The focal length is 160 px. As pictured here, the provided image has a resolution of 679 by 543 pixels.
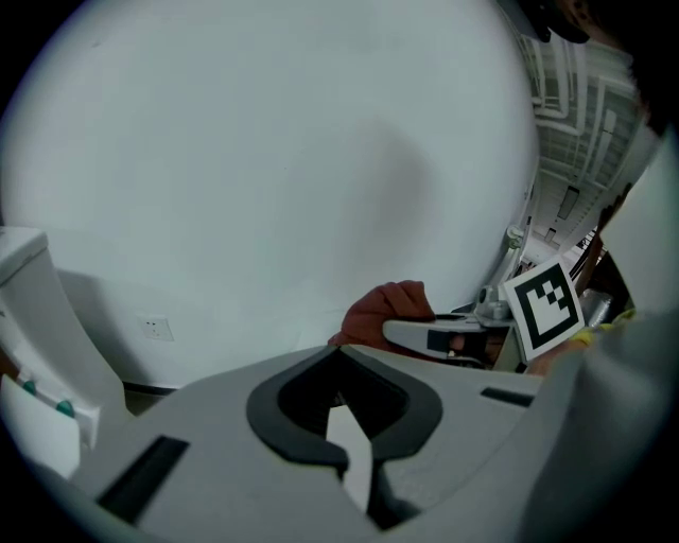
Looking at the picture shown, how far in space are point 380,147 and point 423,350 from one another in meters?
0.368

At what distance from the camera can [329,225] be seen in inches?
13.16

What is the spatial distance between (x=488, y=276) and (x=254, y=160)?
2.137 metres

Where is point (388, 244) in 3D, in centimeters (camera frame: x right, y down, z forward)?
(14.2, -7.2, 44.0)

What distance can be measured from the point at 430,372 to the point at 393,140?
40.9 centimetres

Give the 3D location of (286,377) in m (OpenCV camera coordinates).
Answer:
(-0.025, 0.051, 0.066)

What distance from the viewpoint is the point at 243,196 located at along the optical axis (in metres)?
0.236

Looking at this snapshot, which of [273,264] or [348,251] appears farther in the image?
[348,251]

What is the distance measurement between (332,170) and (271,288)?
285 millimetres

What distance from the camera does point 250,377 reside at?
6.3 cm

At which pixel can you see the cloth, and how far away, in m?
(387, 309), 0.172 m

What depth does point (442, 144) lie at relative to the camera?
0.339m

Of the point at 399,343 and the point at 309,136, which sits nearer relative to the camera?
the point at 399,343

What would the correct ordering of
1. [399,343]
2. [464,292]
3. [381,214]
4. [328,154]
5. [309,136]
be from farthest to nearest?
[464,292] → [381,214] → [328,154] → [309,136] → [399,343]

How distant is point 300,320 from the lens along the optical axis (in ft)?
1.446

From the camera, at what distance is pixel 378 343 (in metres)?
0.173

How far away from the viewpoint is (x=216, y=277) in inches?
11.01

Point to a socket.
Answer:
(157, 329)

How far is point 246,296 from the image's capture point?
0.331 metres
